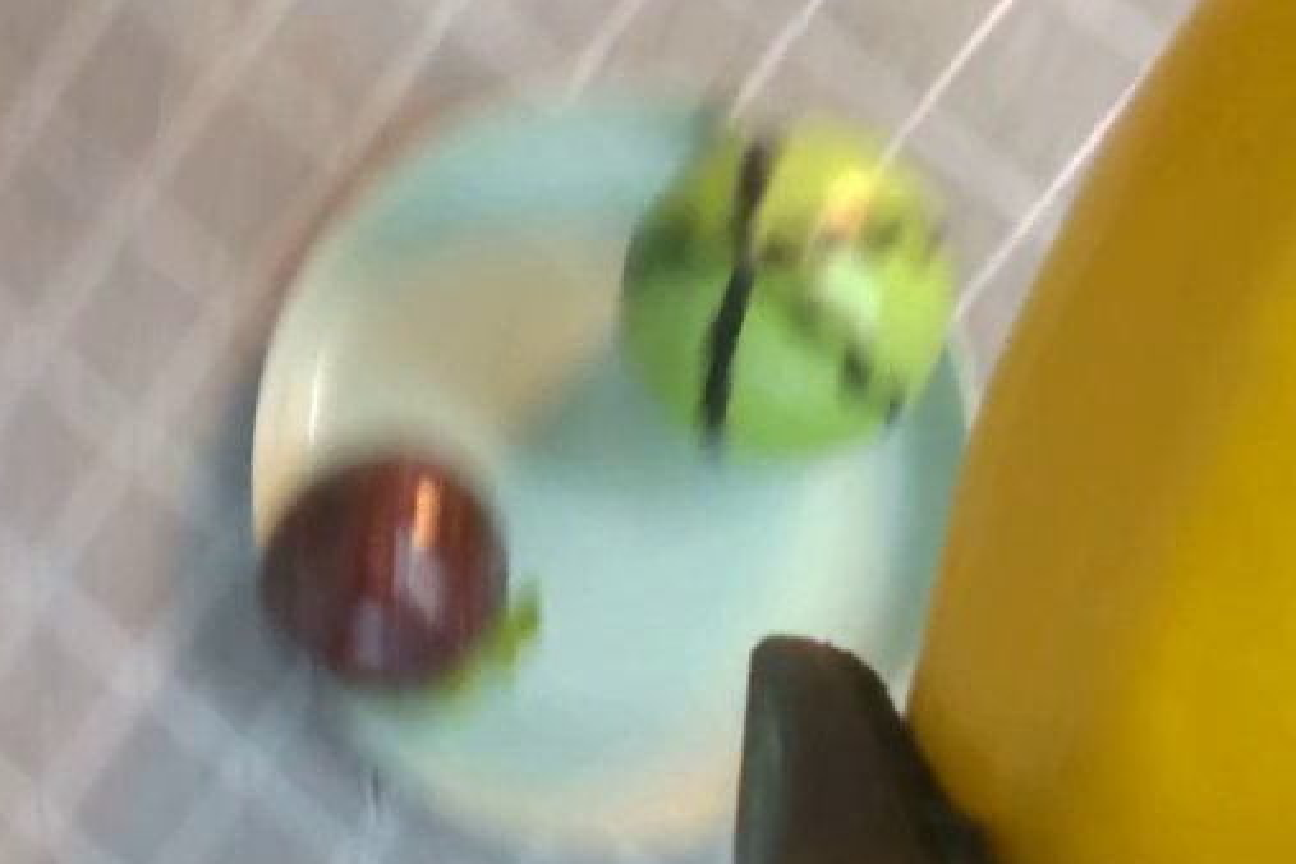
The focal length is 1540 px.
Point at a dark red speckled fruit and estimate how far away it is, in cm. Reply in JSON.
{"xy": [387, 566], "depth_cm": 41.4}
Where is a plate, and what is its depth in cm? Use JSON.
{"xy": [448, 320], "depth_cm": 45.6}
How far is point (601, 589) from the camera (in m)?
0.446
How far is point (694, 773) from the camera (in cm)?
43.4
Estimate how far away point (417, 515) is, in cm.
41.6
